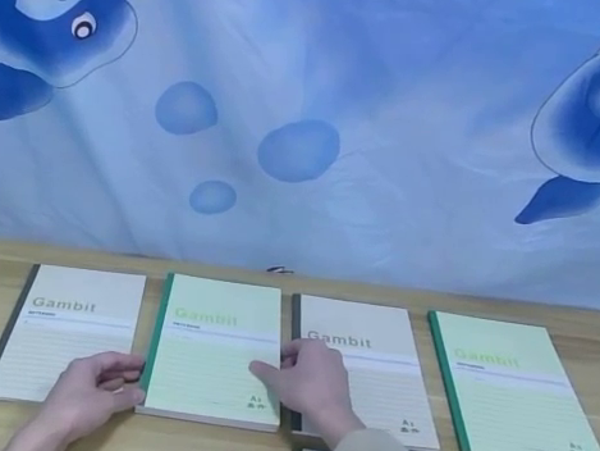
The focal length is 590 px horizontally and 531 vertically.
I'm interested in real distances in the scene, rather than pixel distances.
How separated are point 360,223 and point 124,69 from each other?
342 mm

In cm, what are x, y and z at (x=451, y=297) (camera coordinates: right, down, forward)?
(19.3, 10.4, 83.1)

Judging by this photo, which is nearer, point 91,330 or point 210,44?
point 210,44

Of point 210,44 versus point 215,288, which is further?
point 215,288

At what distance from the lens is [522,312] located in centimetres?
83.2

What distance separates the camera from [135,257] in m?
0.790

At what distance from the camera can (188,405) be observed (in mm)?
599

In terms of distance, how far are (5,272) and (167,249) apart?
212mm

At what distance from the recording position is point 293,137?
0.646m

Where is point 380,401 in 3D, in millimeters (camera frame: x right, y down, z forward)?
(81, 206, 666)

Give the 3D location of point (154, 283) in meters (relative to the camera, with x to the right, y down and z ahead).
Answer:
(-0.185, 0.082, 0.739)

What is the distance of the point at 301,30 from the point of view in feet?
1.818

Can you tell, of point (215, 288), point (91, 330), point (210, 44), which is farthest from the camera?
point (215, 288)

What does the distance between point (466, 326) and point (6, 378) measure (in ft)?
1.790

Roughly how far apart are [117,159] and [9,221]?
0.671ft

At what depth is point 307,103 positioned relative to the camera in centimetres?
61.3

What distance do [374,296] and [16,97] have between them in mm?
518

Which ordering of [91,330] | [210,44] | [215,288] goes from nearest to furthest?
[210,44]
[91,330]
[215,288]

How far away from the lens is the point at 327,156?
665mm

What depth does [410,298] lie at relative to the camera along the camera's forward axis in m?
0.815

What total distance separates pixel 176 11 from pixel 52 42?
0.427 ft

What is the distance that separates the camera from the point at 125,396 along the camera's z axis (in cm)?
58.2

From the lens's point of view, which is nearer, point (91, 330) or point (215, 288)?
point (91, 330)
